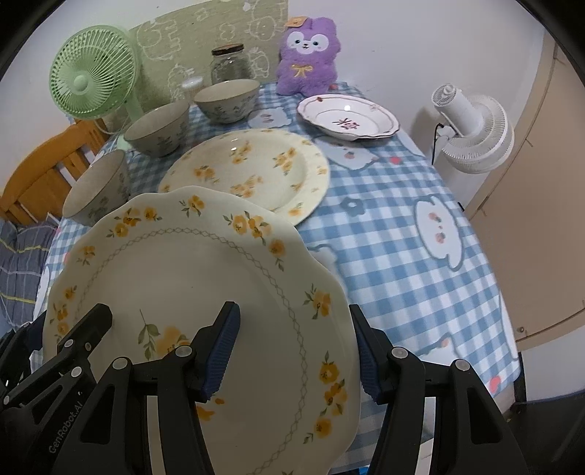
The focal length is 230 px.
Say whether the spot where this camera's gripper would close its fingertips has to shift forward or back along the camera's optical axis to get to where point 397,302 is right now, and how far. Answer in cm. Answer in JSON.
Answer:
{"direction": "forward", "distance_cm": 6.8}

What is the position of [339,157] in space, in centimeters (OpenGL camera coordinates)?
(7.0, 13.6, -30.4)

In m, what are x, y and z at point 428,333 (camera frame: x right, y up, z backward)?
(0.133, -0.080, -0.179)

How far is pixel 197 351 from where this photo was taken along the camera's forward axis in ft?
0.250

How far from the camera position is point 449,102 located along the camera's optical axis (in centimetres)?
37.8

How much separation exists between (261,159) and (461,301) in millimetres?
307

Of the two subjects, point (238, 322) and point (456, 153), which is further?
point (456, 153)

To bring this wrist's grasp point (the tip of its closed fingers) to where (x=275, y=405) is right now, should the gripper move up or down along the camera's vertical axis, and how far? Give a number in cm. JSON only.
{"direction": "down", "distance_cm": 4.7}

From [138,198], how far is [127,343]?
0.332ft

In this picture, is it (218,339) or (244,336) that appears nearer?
(218,339)

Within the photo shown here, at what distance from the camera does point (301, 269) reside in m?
0.114

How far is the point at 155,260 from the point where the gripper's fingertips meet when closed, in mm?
100

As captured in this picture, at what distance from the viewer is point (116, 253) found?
0.426ft

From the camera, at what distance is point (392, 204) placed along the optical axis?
25.7 centimetres

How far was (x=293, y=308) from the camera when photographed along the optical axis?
11.5 centimetres

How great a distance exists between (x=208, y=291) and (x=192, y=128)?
1.312 feet

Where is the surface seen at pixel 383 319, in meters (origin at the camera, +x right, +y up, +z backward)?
(0.086, -0.064, -0.190)

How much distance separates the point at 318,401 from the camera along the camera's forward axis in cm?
9.1

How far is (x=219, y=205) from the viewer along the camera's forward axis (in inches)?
5.14

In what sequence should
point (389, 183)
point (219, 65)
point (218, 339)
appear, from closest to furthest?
1. point (218, 339)
2. point (389, 183)
3. point (219, 65)

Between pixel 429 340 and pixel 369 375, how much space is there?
0.490 ft

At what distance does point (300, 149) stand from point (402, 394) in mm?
276

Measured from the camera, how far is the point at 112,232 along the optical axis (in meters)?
0.127

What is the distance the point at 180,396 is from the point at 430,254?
0.259 m

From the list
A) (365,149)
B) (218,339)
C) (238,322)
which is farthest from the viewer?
(365,149)

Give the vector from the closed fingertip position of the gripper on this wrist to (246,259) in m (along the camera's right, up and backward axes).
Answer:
(-0.027, 0.031, -0.002)

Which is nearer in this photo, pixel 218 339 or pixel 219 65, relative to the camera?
pixel 218 339
